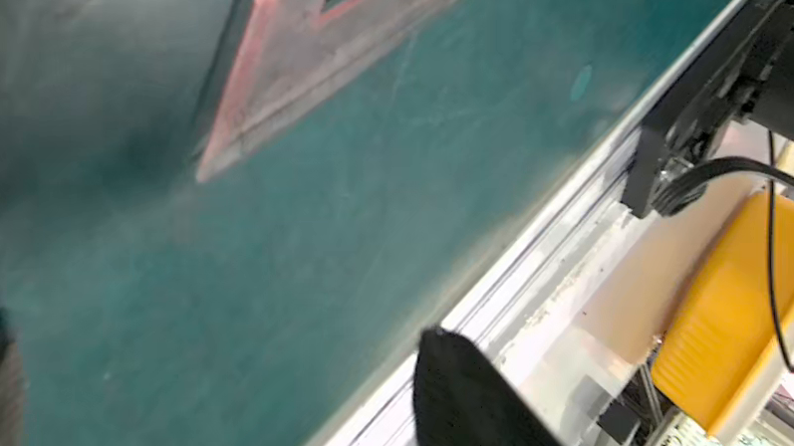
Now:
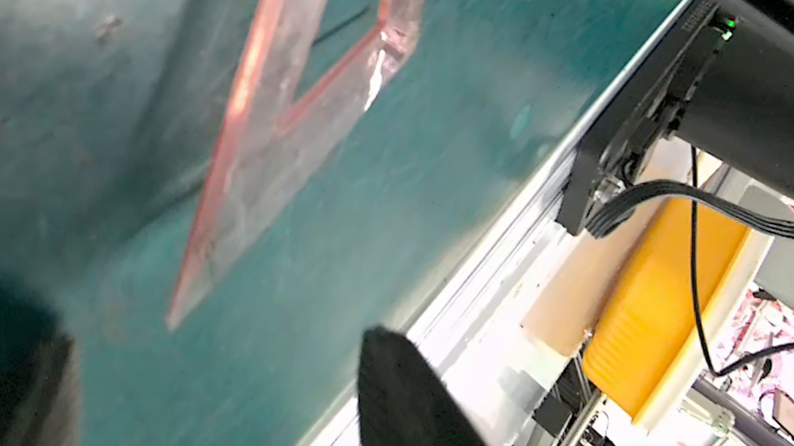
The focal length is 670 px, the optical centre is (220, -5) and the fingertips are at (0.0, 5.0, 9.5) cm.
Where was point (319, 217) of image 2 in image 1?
[374, 151]
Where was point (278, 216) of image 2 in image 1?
[314, 113]
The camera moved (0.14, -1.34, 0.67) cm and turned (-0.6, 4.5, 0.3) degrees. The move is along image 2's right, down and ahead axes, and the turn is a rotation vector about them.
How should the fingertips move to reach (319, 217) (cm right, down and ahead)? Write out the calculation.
Match in image 1: (374, 151)
Lens distortion: small
Corrected for the turn = (374, 151) rotated by (0.6, -4.5, -0.3) degrees = (320, 141)
Disparity in y = 141 − 217 = -76 px
Pixels from centre = 141 − (-5) = 146 px
Depth = (focal length × move down − pixels from centre × move ahead) ÷ disparity = (670 × (-1.34) − 146 × 0.67) ÷ (-76) = (-897.8 − 97.82) ÷ (-76) = -995.62 ÷ (-76) = 13.1 cm
Right of the camera ≈ 1.9 cm
Down from the camera ≈ 4.1 cm
From the fingertips = (right, down, depth) − fingertips = (1.9, 4.1, 13.1) − (0.0, 5.0, 9.5) = (1.9, -0.9, 3.6) cm
Is that point where the fingertips would close? no
